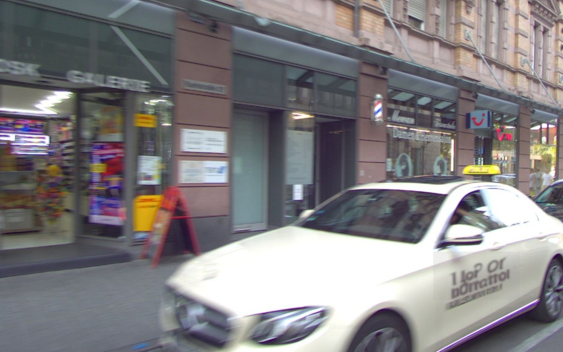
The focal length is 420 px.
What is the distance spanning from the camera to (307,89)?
8.77 metres

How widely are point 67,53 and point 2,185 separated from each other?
3154 millimetres

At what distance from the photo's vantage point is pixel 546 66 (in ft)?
56.8

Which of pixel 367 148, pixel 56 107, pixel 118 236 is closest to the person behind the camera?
pixel 118 236

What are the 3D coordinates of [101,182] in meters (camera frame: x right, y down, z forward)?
(-2.80, 0.10, 6.74)

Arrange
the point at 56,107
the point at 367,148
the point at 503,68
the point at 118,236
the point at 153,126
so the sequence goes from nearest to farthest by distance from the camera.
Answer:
the point at 118,236
the point at 153,126
the point at 367,148
the point at 56,107
the point at 503,68

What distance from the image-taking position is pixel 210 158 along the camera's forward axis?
23.4ft

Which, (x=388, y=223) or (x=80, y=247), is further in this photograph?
(x=80, y=247)

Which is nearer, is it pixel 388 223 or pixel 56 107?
pixel 388 223

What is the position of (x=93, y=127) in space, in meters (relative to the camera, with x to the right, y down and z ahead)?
(-3.13, -0.79, 7.23)

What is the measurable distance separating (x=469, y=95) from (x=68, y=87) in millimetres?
10664

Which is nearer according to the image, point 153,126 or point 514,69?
point 153,126

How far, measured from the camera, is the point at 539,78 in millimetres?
16471

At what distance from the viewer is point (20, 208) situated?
7826 millimetres

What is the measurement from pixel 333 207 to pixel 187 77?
3655 mm

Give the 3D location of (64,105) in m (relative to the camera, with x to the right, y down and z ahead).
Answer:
(-5.51, -1.72, 11.02)

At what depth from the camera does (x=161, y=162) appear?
6.99 meters

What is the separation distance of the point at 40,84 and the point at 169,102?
189 cm

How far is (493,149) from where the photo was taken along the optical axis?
51.3ft

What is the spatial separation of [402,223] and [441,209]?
143 cm

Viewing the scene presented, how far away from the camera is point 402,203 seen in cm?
461

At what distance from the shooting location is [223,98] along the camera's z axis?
23.8ft

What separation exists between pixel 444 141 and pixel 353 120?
445 cm
